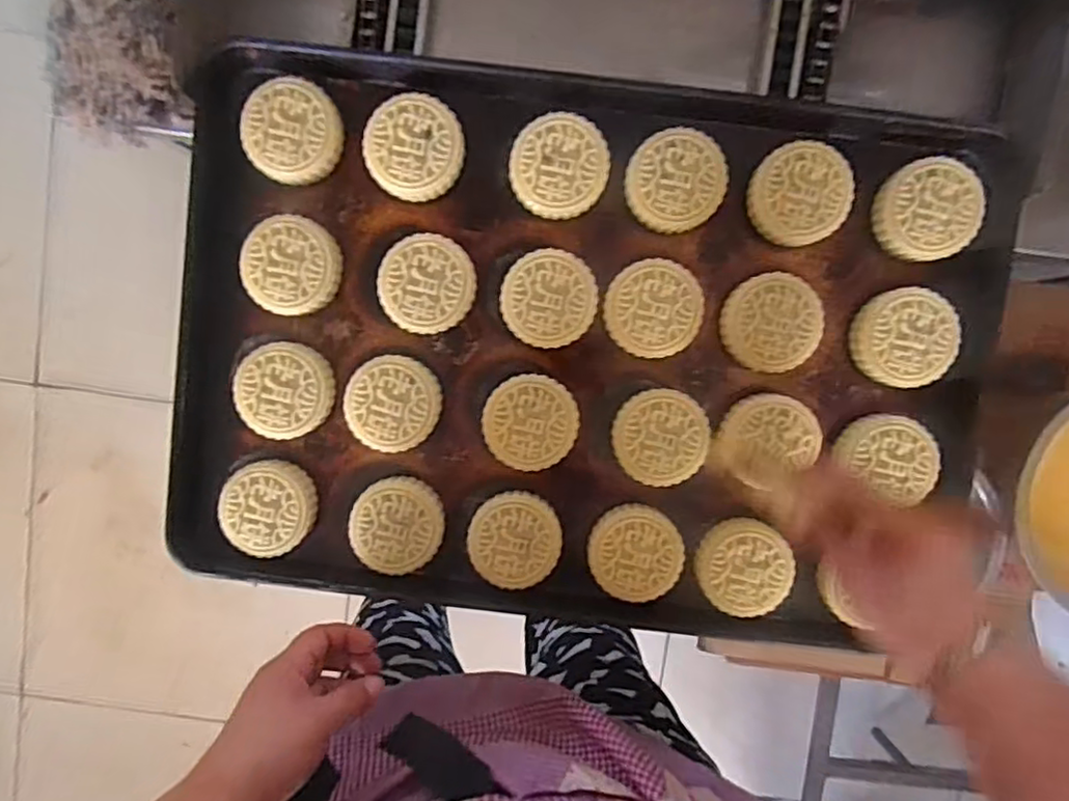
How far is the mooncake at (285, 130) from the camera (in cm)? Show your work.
Edge pixels: (291, 75), (291, 186)
Actual size ≈ 8.1 cm
Size in pixels = 186 − 75 = 111 px
Focal length ≈ 680 px
Distance from the camera = focal length × actual size ÷ size in pixels = 680 × 8.1 ÷ 111 = 49.6 cm
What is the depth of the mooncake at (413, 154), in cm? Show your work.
Edge pixels: (413, 92), (413, 202)
Actual size ≈ 8.1 cm
Size in pixels = 202 − 92 = 110 px
Distance from the camera = focal length × actual size ÷ size in pixels = 680 × 8.1 ÷ 110 = 50.1 cm
